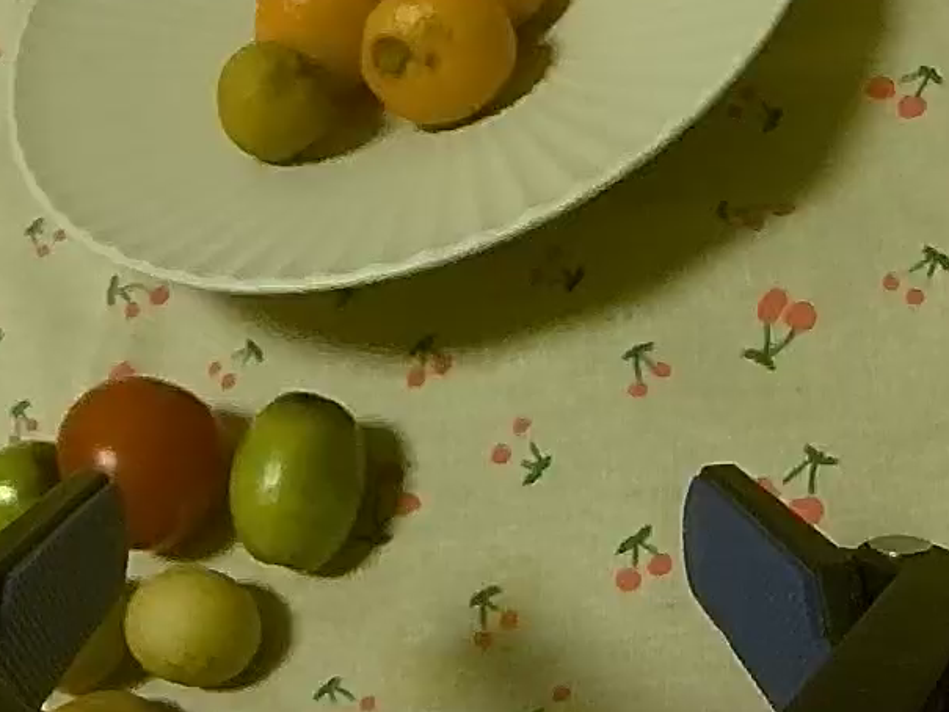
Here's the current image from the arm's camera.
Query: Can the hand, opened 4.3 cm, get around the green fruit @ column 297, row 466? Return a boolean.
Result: true
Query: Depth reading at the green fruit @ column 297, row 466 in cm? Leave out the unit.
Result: 21.9
